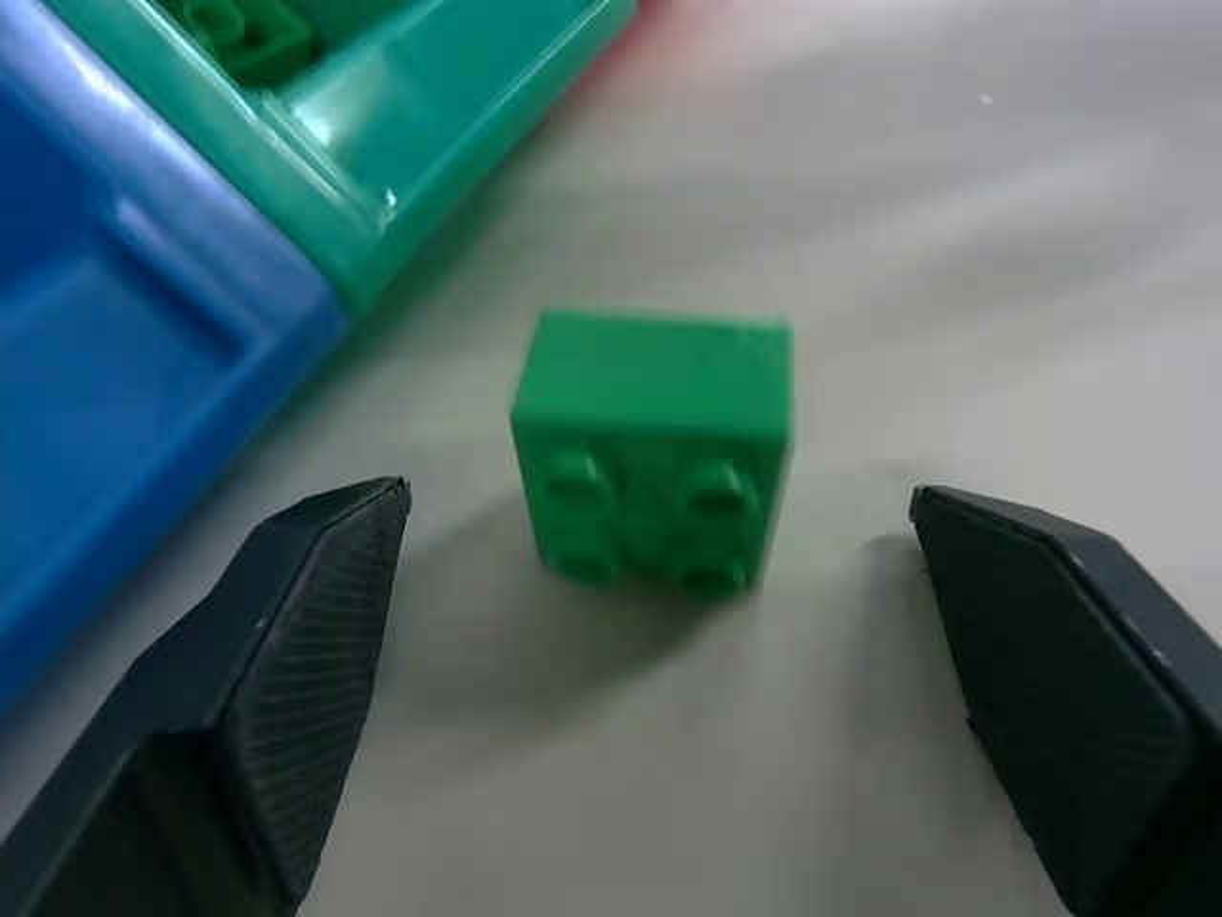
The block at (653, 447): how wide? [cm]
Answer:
About 3.3 cm
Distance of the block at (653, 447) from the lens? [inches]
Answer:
About 3.6 in
